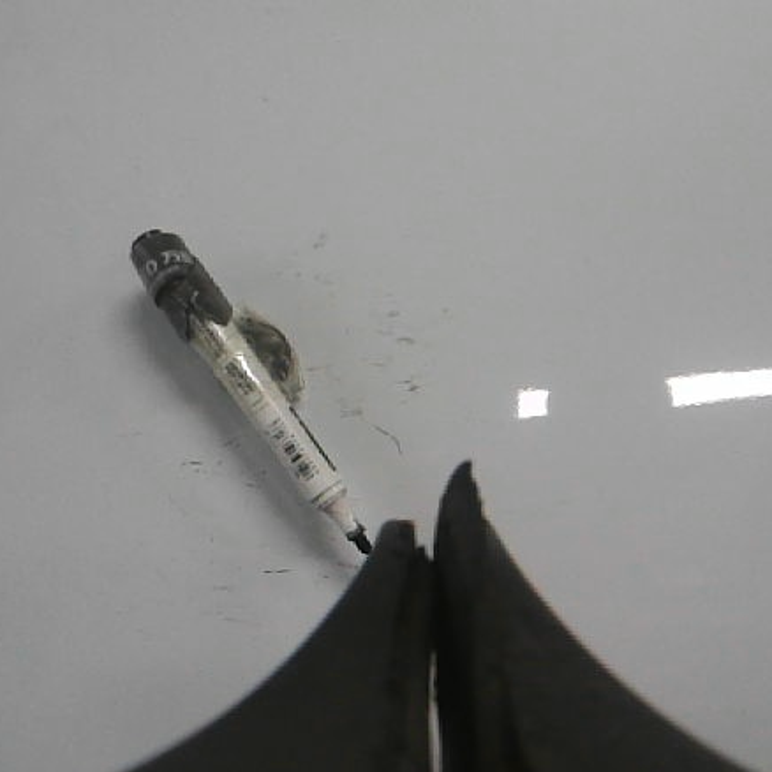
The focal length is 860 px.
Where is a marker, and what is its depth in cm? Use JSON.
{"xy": [249, 395], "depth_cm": 30.2}
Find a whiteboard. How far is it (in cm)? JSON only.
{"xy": [757, 177], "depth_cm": 33.4}
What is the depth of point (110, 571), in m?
0.32
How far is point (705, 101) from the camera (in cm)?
33.7
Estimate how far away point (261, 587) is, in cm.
32.0
